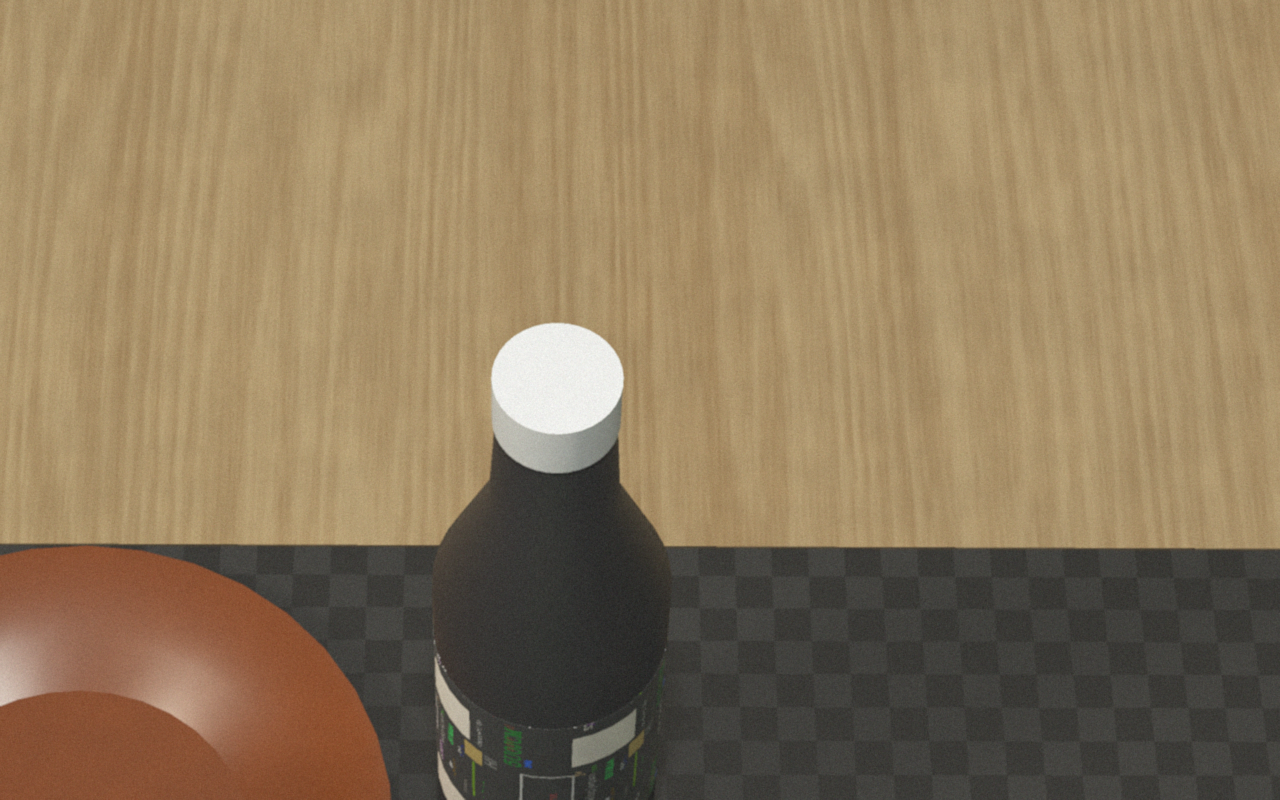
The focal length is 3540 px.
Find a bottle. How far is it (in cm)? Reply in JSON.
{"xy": [551, 594], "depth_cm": 84.9}
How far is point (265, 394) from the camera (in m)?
2.12
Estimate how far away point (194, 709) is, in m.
1.01
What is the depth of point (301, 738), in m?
1.00
